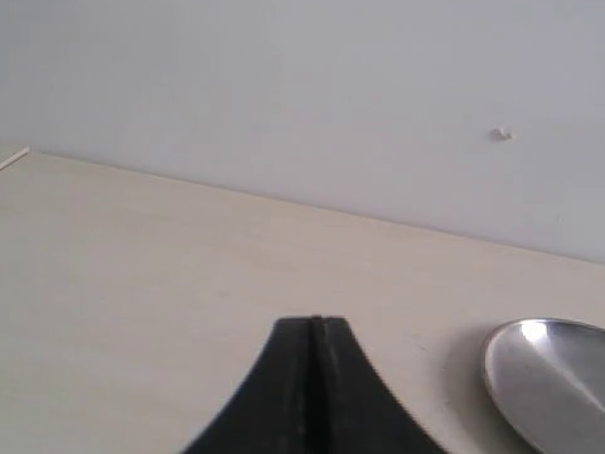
Q1. What is the depth separation between the spot at pixel (368, 310) and the spot at pixel (88, 109), the farther of the two (cm)?
A1. 15.1 cm

Q2. Can you tell how far the spot at pixel (8, 30) is from the camera (cm)?
A2. 66.1 cm

Q3. Which lies at a shorter distance from the camera: the spot at pixel (235, 407) or the spot at pixel (444, 64)?
A3. the spot at pixel (235, 407)

